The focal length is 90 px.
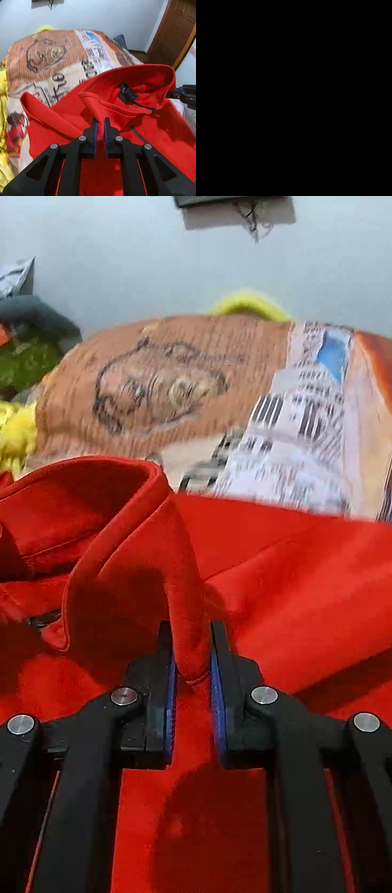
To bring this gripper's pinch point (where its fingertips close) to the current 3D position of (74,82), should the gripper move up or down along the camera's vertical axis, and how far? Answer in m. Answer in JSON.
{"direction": "up", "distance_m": 0.085}

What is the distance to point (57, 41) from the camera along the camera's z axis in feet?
1.336

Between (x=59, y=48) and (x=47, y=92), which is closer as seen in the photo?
(x=47, y=92)

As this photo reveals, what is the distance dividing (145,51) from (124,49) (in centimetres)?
175.1

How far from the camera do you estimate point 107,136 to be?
0.253 ft

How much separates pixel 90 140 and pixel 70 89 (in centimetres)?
25.0

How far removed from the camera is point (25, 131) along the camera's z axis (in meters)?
0.218

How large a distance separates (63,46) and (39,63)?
160mm

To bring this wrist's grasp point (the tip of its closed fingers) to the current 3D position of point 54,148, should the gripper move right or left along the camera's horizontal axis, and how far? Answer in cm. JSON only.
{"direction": "left", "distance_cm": 3.8}

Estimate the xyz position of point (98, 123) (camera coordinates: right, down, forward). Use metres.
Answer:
(0.000, 0.029, 0.102)

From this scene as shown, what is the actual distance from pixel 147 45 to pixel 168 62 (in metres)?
0.669

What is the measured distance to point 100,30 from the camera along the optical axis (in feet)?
3.690

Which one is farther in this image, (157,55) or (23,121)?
(157,55)

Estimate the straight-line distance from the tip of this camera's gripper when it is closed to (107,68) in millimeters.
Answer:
232

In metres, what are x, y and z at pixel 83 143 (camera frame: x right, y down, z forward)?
(-0.013, 0.038, 0.071)

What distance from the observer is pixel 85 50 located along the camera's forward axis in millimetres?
375

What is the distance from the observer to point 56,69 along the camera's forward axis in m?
0.355

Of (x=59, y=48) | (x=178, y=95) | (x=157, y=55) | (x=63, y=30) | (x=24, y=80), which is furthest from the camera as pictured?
(x=157, y=55)

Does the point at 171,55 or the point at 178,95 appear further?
the point at 171,55

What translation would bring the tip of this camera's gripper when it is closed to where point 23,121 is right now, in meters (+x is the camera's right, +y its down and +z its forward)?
(-0.264, 0.047, 0.104)

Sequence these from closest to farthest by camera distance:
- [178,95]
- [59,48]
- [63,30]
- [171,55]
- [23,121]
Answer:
[178,95] → [23,121] → [59,48] → [63,30] → [171,55]

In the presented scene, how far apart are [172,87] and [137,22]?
5.758 feet

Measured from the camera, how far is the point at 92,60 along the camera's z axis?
1.138 ft

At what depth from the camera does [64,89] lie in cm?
31.6

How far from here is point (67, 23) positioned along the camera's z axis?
85.1cm

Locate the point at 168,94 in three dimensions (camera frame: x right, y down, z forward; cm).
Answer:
(14.6, -0.7, 15.2)

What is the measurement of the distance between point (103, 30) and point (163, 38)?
1.267 meters
